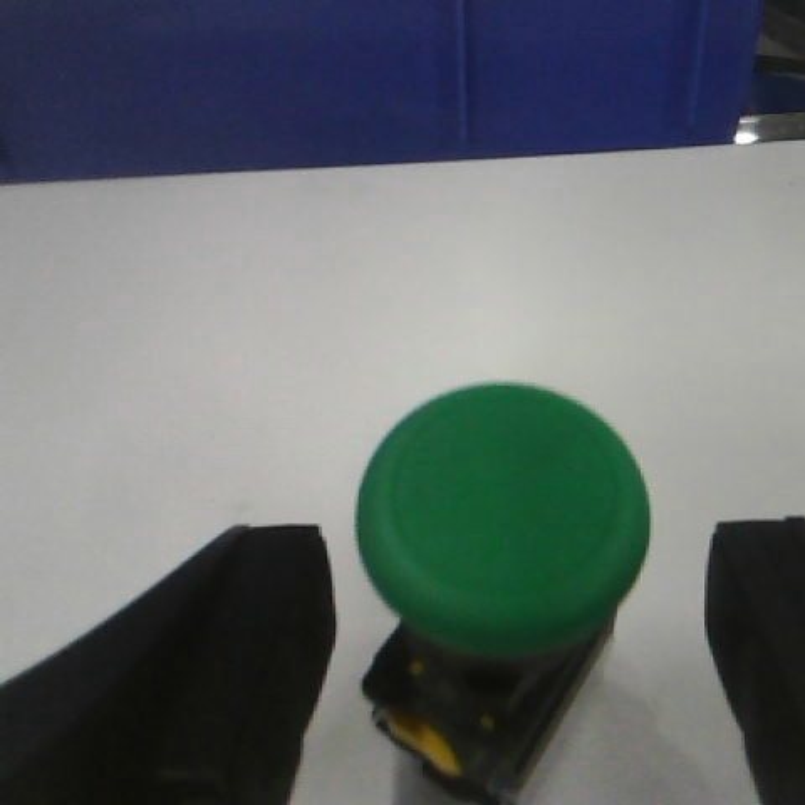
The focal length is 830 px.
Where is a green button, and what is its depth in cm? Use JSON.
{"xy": [505, 502], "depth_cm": 11.0}
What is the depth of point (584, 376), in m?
0.22
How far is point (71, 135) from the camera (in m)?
0.33
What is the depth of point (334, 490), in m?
0.20
